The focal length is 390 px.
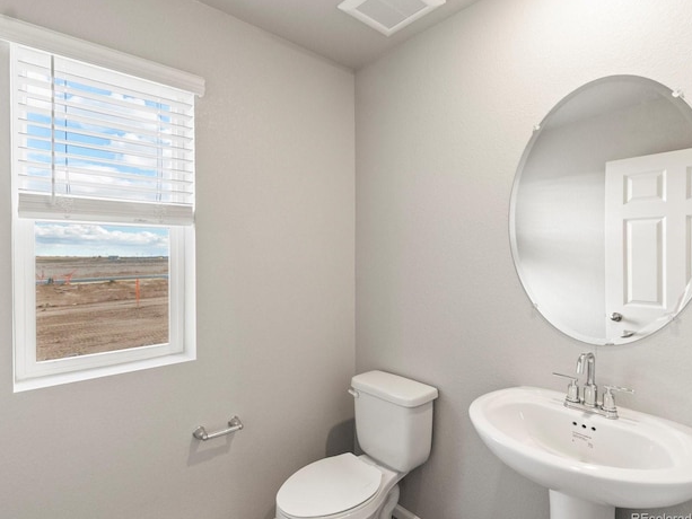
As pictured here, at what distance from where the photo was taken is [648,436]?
3.80 ft

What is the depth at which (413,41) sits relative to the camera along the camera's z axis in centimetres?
194

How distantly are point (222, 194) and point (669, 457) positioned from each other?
5.93 ft

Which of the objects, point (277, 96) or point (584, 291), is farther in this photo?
point (277, 96)

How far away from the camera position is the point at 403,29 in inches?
73.3

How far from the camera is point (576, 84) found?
141 centimetres

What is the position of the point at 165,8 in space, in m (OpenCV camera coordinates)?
(-0.74, -1.03, 1.59)

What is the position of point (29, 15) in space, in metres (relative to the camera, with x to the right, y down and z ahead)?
(-1.07, -0.83, 1.31)

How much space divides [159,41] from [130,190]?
0.63 meters

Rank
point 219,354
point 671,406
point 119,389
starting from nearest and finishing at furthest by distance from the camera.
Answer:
point 671,406
point 119,389
point 219,354

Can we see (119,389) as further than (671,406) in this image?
Yes

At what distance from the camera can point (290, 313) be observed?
2009 millimetres

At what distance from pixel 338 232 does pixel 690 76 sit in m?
1.55

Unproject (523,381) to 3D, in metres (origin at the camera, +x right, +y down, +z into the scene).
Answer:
(0.70, 0.48, 1.55)

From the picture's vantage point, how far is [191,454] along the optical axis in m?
1.68

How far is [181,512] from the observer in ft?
5.40

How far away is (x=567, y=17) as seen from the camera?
4.67 ft

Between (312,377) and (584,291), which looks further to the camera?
(312,377)

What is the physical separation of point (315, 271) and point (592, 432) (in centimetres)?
137

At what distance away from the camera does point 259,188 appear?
1.89 m

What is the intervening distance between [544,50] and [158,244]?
1758 millimetres

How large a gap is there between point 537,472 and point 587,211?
895mm

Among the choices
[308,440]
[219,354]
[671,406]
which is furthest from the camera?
[308,440]
